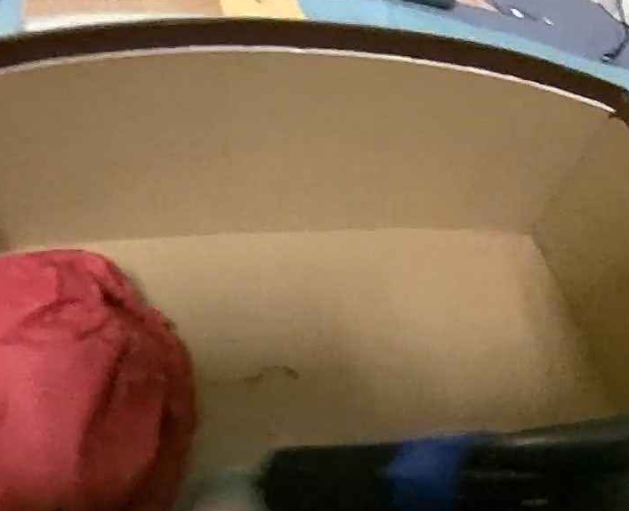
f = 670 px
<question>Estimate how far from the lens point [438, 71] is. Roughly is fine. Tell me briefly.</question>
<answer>Close to 26 centimetres.</answer>
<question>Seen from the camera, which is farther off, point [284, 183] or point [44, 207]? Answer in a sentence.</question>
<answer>I'd go with point [284, 183].</answer>
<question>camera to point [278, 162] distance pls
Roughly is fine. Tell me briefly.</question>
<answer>About 28 centimetres from the camera.</answer>
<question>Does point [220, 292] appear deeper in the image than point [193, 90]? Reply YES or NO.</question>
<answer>YES</answer>
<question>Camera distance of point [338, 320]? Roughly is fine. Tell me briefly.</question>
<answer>Estimated at 29 centimetres.</answer>
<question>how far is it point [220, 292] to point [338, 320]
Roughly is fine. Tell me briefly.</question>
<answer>Close to 5 centimetres.</answer>
